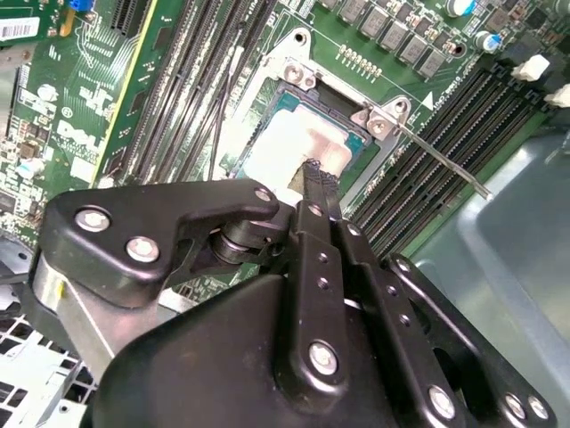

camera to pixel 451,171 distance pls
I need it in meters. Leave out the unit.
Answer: 0.176
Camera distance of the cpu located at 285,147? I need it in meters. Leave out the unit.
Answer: 0.170
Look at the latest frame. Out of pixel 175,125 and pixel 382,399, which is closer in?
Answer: pixel 382,399
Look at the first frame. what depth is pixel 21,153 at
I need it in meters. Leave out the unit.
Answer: 0.183
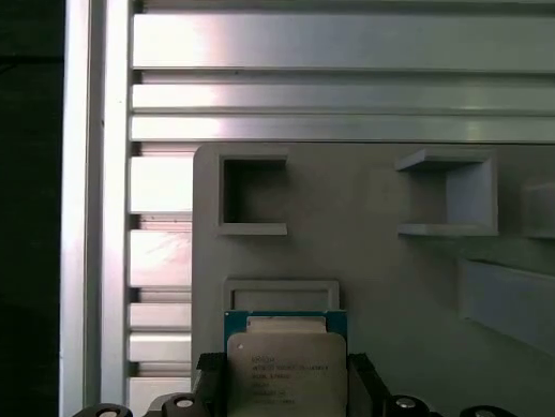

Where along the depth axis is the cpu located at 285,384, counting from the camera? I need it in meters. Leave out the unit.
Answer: 0.149
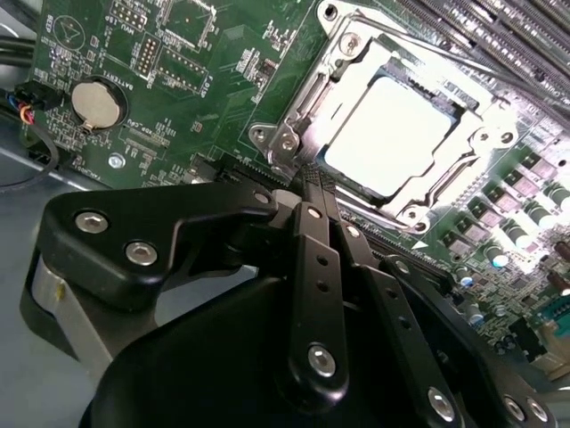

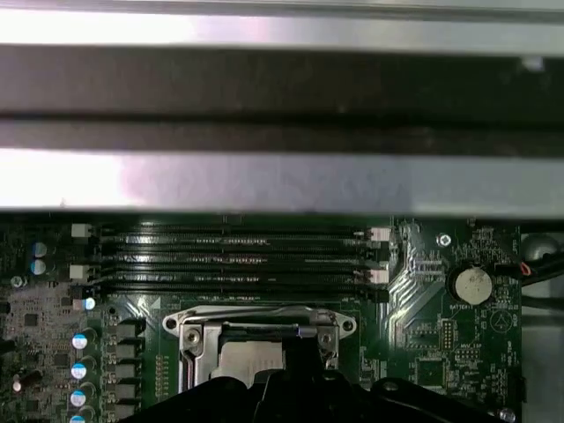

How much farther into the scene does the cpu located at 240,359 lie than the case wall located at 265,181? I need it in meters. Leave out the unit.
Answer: 0.139
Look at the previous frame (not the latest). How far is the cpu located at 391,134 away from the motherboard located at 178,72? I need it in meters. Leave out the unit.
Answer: 0.092
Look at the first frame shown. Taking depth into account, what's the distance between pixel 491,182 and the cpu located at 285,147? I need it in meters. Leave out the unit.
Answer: 0.108
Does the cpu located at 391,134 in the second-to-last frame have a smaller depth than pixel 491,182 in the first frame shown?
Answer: yep
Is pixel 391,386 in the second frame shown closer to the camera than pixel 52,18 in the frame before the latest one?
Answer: nope
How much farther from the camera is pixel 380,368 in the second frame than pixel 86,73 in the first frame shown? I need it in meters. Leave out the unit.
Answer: 0.062
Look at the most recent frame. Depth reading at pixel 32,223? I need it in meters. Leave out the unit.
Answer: 0.186
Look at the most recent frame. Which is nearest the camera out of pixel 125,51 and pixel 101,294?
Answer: pixel 125,51
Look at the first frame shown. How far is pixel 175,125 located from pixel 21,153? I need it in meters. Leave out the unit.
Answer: 0.085
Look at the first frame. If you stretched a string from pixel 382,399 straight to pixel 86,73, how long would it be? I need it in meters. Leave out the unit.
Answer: 0.179
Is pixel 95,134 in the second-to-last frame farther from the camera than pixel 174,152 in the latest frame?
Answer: yep
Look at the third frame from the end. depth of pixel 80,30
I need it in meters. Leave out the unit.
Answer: 0.228
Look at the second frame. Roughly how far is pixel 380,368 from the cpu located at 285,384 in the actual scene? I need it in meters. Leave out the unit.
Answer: 0.095
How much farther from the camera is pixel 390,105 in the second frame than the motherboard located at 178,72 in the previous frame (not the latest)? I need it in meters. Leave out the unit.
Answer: 0.091
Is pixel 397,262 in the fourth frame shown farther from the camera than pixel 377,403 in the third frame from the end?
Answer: yep
